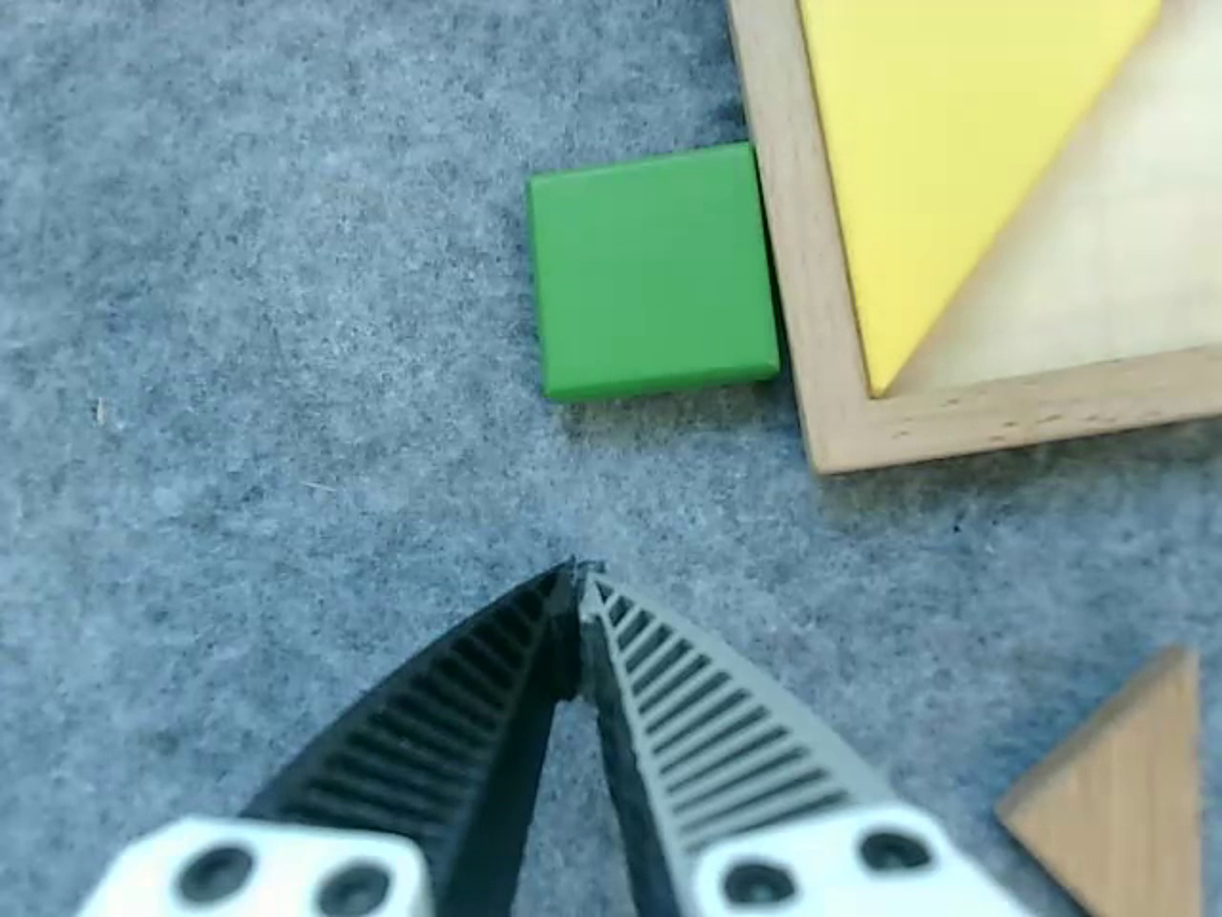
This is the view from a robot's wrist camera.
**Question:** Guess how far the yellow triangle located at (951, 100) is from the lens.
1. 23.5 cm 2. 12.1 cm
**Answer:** 2

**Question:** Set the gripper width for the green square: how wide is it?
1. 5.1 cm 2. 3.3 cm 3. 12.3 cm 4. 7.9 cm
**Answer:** 2

